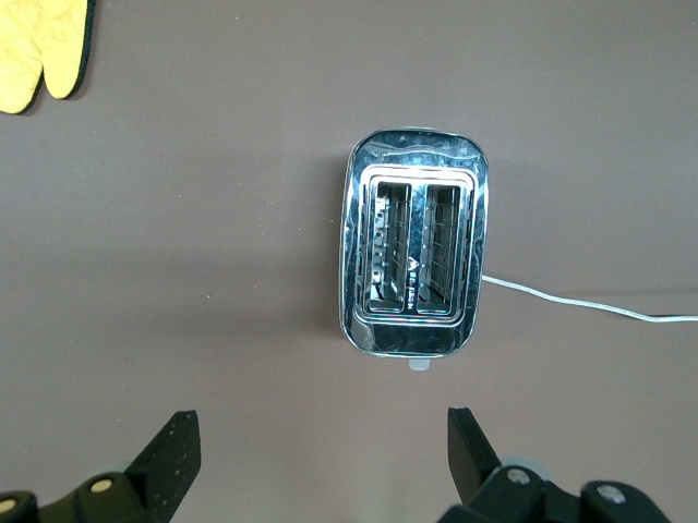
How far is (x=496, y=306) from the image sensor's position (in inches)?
25.53

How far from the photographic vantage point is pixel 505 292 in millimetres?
646

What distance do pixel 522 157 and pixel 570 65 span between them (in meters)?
0.15

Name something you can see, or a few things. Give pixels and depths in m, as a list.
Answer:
- toaster (414, 256): 0.451 m

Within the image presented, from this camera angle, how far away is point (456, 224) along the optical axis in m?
0.45

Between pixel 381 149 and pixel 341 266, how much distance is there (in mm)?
129

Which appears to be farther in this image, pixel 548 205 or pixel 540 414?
pixel 540 414

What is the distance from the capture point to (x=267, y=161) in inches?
24.12

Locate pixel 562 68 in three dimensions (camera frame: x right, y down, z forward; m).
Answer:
(0.305, -0.283, 0.605)

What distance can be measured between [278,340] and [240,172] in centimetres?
25.8

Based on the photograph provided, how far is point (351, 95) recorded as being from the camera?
23.76 inches

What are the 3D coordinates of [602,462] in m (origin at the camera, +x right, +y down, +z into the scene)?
(0.412, 0.328, 0.687)

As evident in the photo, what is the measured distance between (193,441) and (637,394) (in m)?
0.75

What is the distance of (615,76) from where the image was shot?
0.61 meters

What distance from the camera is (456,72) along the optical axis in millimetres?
603

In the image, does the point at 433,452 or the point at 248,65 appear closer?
the point at 248,65

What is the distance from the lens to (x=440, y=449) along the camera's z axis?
677mm
